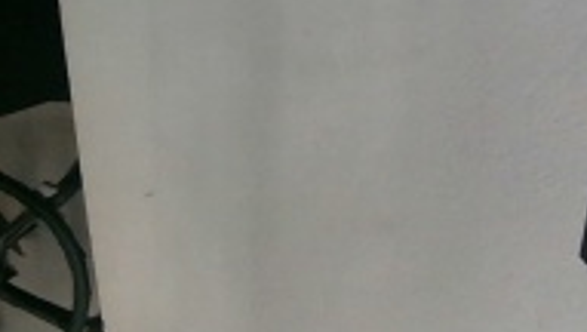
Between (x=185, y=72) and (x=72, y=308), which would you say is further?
(x=72, y=308)

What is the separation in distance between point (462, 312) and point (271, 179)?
0.071 metres

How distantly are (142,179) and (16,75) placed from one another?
11.9cm

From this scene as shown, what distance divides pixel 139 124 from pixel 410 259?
0.294ft

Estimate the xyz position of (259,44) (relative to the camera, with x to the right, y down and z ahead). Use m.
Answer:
(-0.010, -0.034, 0.183)

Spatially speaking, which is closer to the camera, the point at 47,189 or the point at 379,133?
the point at 379,133

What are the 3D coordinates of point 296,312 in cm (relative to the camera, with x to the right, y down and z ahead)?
(0.0, 4.5, 21.4)

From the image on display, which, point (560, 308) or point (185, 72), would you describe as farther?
point (560, 308)

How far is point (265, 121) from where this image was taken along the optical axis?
7.52 inches

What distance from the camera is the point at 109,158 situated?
0.635ft

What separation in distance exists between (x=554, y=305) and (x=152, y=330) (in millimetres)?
122

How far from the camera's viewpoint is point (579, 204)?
0.666 ft

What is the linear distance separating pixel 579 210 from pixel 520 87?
0.041 metres

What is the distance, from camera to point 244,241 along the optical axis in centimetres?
20.5

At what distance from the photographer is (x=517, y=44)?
185mm

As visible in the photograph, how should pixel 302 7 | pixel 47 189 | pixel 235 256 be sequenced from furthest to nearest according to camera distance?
1. pixel 47 189
2. pixel 235 256
3. pixel 302 7

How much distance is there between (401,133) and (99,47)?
0.289 feet

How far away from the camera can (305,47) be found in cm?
18.3

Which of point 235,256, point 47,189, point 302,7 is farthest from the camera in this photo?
point 47,189

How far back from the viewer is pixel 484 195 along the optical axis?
20.1 centimetres

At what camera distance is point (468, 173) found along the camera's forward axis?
19.9 centimetres

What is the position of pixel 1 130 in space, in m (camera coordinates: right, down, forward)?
(-0.397, -0.047, 0.867)

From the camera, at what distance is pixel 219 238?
0.204m
